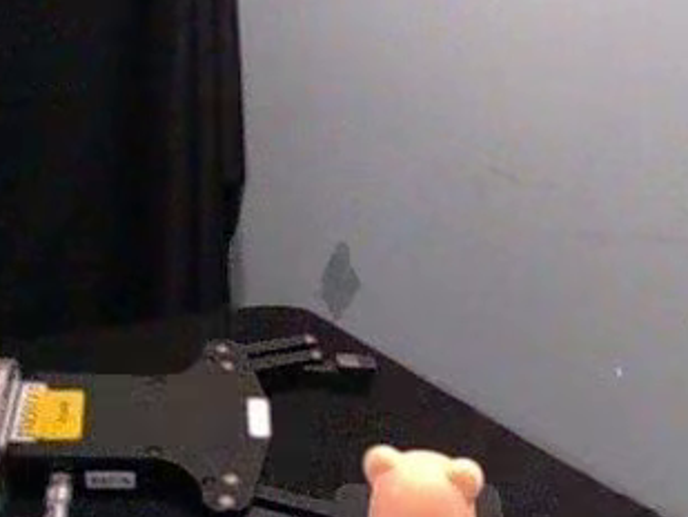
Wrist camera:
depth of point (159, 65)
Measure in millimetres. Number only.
919
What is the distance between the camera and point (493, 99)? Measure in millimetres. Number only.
620
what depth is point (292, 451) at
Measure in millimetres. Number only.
612
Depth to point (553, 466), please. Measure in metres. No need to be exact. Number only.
0.58
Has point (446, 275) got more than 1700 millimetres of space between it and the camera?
No
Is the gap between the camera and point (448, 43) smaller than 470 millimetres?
No
